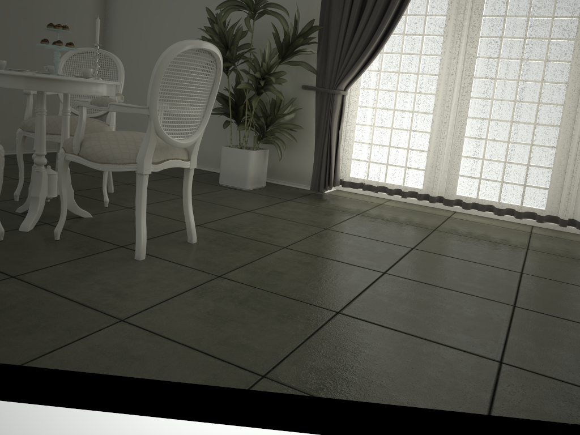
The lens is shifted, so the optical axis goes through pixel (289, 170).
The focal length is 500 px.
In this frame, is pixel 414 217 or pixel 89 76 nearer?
pixel 89 76

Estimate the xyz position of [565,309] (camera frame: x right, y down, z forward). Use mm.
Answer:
(1268, 641, 2302)

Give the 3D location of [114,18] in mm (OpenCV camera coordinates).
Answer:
(-2024, -1746, 5774)

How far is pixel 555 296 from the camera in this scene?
246 centimetres

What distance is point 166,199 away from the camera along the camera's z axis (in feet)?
12.2

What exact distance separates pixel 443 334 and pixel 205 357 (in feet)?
3.02

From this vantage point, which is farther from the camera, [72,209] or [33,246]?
[72,209]

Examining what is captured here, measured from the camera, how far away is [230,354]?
5.27ft

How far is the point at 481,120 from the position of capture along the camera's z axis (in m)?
3.90

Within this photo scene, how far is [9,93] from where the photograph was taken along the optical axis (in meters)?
4.98

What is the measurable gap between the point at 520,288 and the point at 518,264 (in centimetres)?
46

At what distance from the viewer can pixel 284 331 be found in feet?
5.93

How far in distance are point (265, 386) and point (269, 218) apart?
2.03 meters

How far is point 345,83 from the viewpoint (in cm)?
421

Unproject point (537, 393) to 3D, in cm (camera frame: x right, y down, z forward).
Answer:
(77, 70, 156)

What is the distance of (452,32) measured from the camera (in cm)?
429

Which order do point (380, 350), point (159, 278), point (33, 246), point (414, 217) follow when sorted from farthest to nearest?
point (414, 217)
point (33, 246)
point (159, 278)
point (380, 350)

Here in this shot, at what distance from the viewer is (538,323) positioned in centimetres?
211

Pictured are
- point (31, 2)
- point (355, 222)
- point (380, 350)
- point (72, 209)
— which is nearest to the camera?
point (380, 350)

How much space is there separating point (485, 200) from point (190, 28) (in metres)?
3.40

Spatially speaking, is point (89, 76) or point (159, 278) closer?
point (159, 278)

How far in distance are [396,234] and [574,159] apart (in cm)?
147

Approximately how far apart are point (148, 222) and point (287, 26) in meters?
2.05
